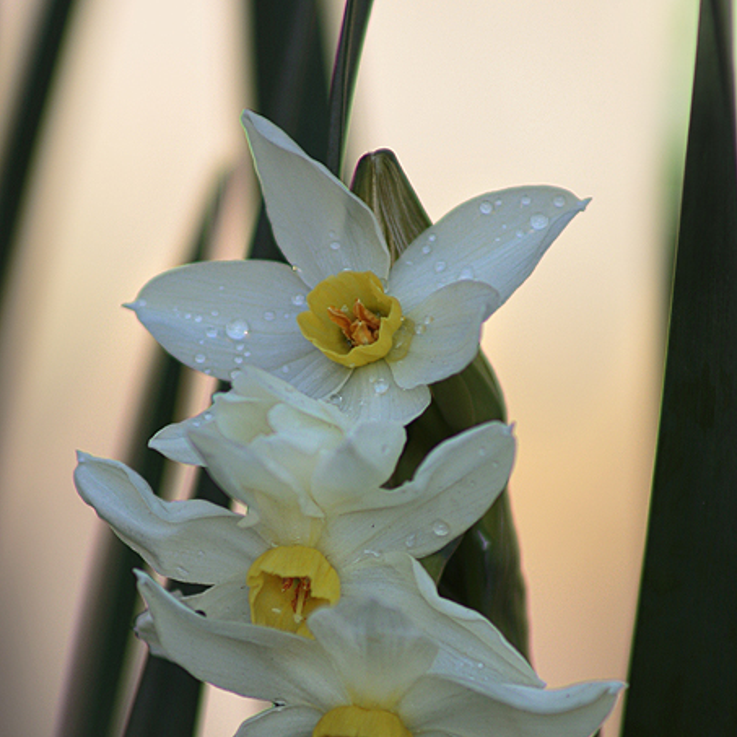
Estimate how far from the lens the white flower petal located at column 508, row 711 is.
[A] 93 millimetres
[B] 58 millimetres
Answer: A
